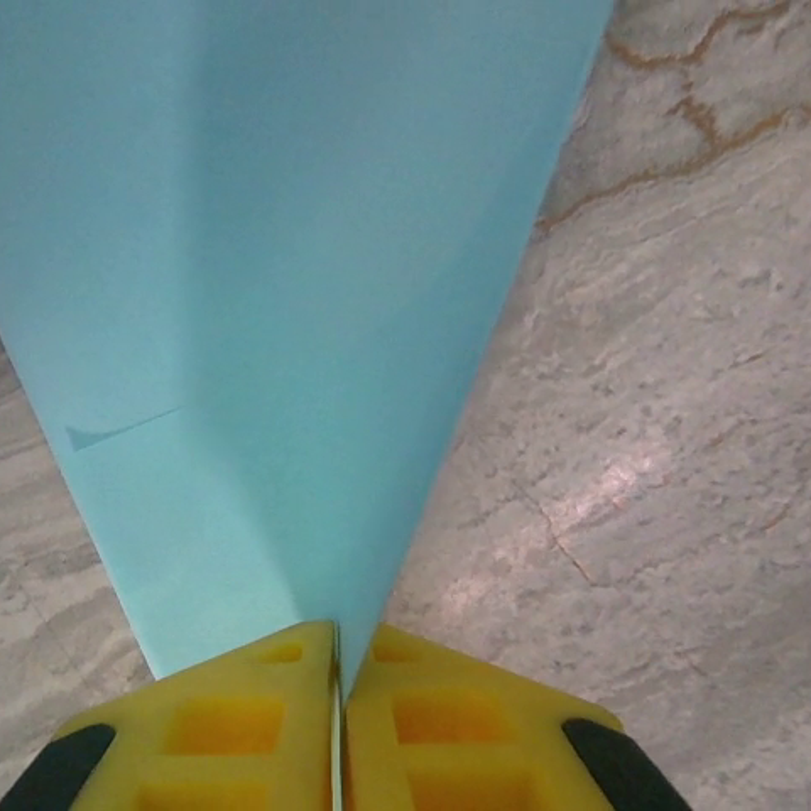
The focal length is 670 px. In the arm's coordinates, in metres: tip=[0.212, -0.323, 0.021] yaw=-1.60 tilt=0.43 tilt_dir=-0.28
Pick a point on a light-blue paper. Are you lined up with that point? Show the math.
Light-blue paper: at (242, 218)
Where the gripper would land: (328, 639)
Error right in the image ~ -0.012 m
Error up in the image ~ 0.062 m
Image right, in the arm's axes = (cos(yaw), sin(yaw)) = (cos(-1.60), sin(-1.60)) = (-0.029, -1.000)
Image up, in the arm's axes = (-sin(yaw), cos(yaw)) = (1.000, -0.029)
Move = error right * image right + error up * image up = -0.012 * (-0.029, -1.000) + 0.062 * (1.000, -0.029) = (0.062, 0.010) m
New position = tip + move = (0.212, -0.323) + (0.062, 0.010) = (0.274, -0.313) m
Distance to move = sqrt(0.062**2 + 0.010**2) = 0.063 m
Lined up (within 0.02 m)? 0.063 >= 0.02, so no
